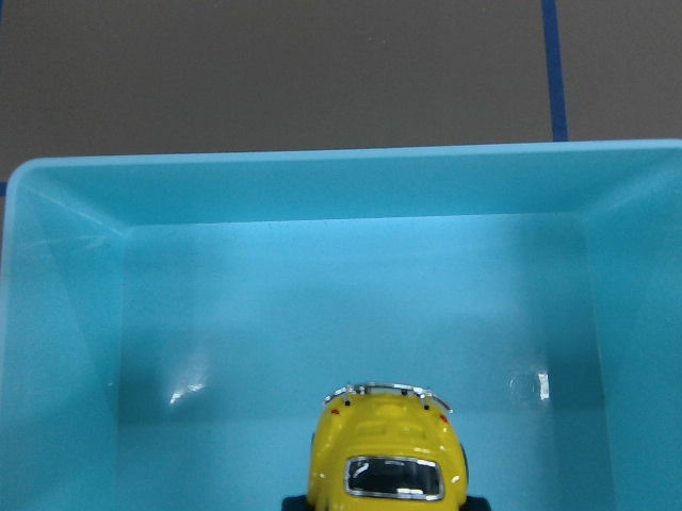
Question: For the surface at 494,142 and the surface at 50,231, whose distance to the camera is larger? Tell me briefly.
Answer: The surface at 494,142, it's more distant.

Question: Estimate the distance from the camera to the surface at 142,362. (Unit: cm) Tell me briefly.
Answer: Depth: 30.8 cm.

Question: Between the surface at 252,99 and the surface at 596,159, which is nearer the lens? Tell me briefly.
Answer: The surface at 596,159, I think.

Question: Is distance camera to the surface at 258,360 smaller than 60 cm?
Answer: Yes

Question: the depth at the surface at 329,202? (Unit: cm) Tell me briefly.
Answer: Roughly 28.5 cm.

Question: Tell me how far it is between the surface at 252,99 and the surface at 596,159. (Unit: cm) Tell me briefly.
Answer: Straight line: 21.6 cm.

